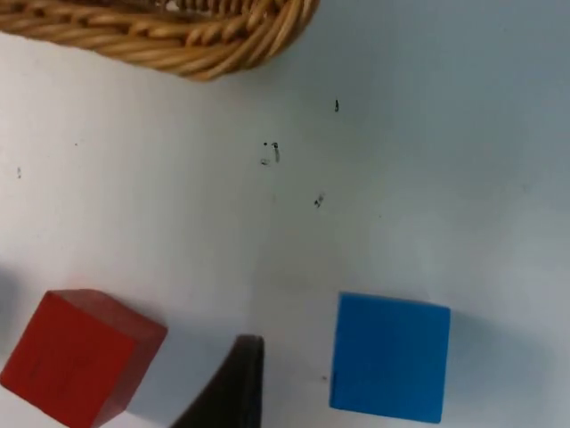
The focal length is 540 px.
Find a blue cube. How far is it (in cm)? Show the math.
Pixel: (390, 342)
Edge pixels: (334, 352), (445, 363)
Span in pixels = sqrt((445 - 334)^2 + (363 - 352)^2) = 112 px
True span ≈ 4.8 cm
Depth = focal length * true span / span in pixels = 540 * 4.8 / 112 = 23.1 cm
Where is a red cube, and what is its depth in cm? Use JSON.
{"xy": [82, 357], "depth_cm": 24.6}
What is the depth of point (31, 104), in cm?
31.3
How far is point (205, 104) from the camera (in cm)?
30.5
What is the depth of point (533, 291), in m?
0.282
